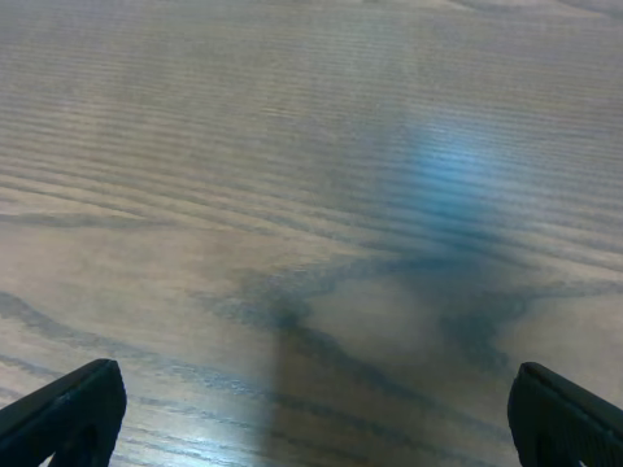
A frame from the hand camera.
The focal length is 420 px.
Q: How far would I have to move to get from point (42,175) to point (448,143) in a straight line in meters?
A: 0.232
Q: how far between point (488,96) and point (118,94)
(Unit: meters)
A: 0.225
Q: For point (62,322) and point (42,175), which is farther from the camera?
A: point (42,175)
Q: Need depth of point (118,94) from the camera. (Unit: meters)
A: 0.264
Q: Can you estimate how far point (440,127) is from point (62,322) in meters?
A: 0.223
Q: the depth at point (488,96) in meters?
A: 0.245
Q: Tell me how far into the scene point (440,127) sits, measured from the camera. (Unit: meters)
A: 0.238
